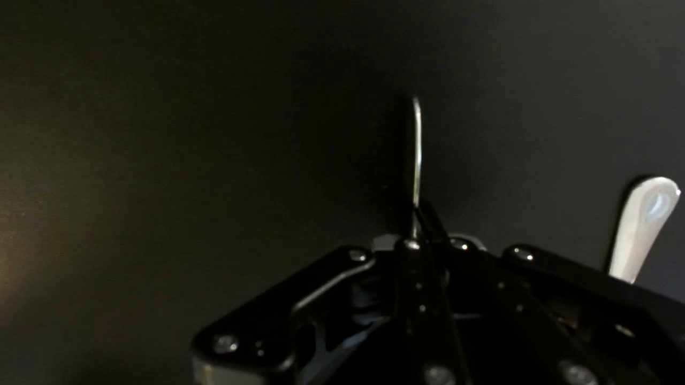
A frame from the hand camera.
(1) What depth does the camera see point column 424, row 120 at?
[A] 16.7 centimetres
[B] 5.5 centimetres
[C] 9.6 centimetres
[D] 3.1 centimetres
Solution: [A]
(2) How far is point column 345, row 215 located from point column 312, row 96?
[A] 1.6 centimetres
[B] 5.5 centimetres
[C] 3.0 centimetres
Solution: [B]
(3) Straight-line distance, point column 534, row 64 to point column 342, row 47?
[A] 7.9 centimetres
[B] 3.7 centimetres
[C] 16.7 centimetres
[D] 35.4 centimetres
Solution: [A]
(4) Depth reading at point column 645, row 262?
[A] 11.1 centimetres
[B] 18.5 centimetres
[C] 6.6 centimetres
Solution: [B]
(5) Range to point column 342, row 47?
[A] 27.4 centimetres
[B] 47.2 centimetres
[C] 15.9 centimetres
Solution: [C]
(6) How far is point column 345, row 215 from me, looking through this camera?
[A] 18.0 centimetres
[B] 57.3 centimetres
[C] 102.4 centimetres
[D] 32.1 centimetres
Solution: [A]
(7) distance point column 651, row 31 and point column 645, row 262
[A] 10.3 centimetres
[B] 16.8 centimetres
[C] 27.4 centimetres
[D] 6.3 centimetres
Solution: [A]
